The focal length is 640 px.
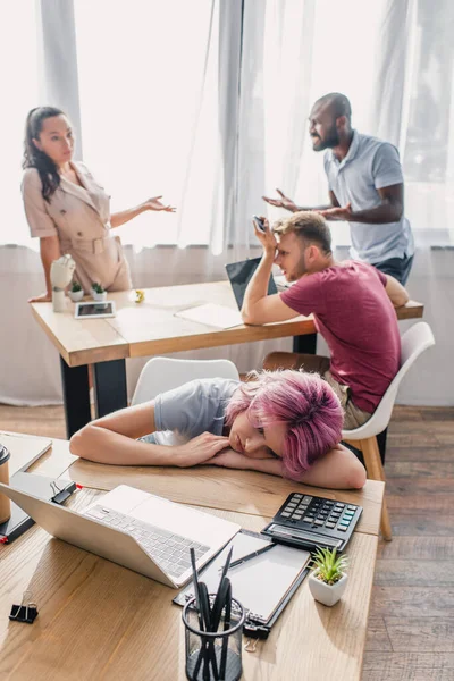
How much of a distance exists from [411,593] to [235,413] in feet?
3.69

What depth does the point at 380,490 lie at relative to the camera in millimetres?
1370

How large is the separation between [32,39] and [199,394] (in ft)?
8.03

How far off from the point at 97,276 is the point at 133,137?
87 cm

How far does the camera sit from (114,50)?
10.6 feet

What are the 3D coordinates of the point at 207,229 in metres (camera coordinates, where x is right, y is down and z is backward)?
(-0.11, -0.61, -3.54)

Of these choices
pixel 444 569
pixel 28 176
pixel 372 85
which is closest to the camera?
pixel 444 569

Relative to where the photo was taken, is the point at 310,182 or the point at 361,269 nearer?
the point at 361,269

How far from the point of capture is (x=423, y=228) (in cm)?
349

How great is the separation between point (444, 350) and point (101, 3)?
8.52 feet

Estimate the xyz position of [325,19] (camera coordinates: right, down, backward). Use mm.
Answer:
(492, -1608, -3205)

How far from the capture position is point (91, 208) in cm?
288

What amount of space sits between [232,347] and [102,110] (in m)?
1.46

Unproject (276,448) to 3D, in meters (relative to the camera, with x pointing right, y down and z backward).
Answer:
(0.11, 0.24, -1.39)

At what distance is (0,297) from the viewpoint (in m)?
3.55

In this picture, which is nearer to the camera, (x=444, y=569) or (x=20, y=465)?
(x=20, y=465)

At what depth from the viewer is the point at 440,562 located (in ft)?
7.61

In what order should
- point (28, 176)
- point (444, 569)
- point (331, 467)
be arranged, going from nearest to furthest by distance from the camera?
point (331, 467) < point (444, 569) < point (28, 176)

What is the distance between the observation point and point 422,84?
330 cm

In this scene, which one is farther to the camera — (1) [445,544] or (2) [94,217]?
(2) [94,217]

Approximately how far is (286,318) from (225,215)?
1296 mm

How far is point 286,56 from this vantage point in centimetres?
325

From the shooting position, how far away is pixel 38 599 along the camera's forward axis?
1.05 m
